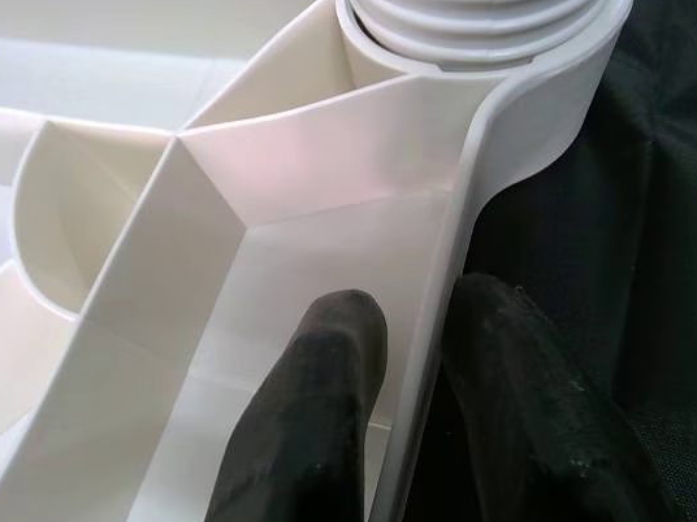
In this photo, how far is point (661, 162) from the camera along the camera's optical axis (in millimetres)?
129

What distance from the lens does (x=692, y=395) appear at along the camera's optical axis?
3.97 inches

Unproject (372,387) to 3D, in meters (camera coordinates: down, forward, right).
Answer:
(0.019, 0.078, 0.004)

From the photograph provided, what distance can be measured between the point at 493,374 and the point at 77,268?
0.104 metres

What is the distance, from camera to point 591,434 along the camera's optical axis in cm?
5.6

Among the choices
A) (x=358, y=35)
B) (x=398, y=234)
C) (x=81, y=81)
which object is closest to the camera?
(x=358, y=35)

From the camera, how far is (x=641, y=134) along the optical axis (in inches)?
5.24

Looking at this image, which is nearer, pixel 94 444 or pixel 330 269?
pixel 94 444

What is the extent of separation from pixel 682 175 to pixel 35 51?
232 millimetres

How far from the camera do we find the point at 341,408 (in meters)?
0.062

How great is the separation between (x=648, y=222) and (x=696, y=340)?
3.0 cm

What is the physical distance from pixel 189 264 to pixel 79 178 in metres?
0.040

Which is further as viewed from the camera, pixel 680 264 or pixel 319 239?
pixel 319 239

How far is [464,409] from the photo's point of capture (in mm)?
79

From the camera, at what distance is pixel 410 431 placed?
0.076m

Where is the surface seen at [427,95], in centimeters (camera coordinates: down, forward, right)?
(-3.2, 10.3, 1.5)

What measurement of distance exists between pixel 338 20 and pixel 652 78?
0.089 m

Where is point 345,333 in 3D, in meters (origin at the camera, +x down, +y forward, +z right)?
(0.010, 0.075, 0.000)

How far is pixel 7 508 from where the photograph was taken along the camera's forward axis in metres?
0.097

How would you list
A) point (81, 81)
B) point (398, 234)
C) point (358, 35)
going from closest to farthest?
point (358, 35) < point (398, 234) < point (81, 81)

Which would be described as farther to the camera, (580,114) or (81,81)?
(81,81)

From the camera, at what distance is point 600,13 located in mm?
95
